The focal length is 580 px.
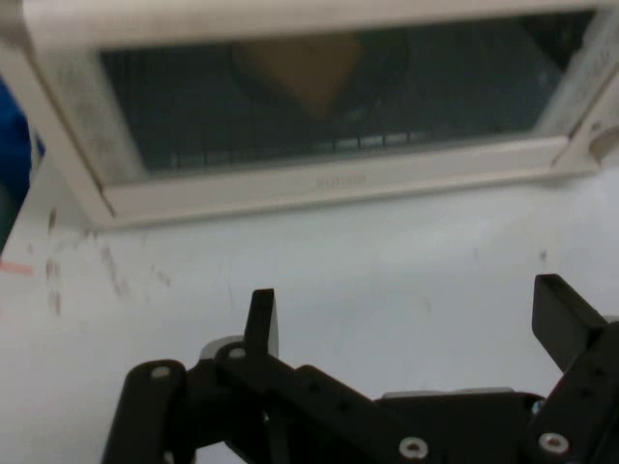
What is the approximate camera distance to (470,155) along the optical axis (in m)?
0.504

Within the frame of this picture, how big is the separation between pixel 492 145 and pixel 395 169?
86 mm

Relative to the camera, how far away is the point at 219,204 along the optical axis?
504 millimetres

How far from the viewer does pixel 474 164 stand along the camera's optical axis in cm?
51.7

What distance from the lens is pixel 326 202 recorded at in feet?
1.730

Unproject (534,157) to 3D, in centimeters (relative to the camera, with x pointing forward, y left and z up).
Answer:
(51.9, -19.7, 6.5)

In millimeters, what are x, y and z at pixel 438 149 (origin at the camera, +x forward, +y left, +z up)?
(497, -109, 70)

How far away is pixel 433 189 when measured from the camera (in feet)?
1.761

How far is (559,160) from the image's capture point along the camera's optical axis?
523 millimetres

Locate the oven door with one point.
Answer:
(329, 96)

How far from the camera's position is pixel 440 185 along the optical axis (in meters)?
0.528

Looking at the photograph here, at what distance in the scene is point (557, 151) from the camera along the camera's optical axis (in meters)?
0.516
